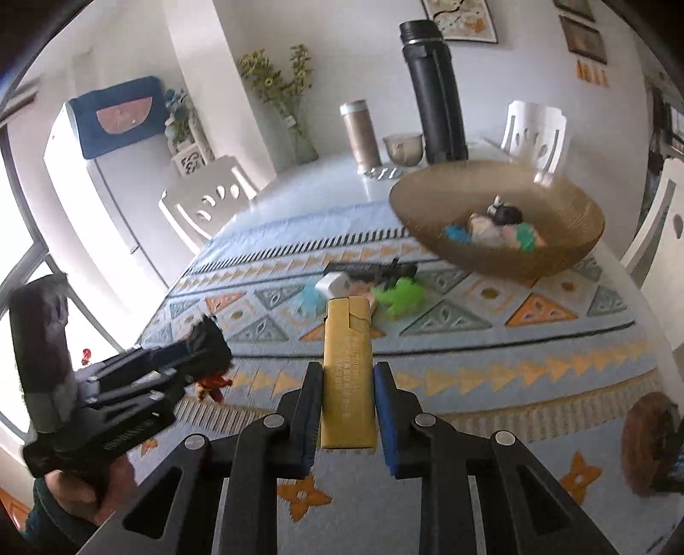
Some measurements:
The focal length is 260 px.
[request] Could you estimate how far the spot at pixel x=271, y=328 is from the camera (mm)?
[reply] about 284 mm
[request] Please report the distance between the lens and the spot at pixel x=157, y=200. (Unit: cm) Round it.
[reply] about 89 cm
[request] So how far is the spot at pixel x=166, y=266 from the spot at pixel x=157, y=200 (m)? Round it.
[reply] about 0.31 m
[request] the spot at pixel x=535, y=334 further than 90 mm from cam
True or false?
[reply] true
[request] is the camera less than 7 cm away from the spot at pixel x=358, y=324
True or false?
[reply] false
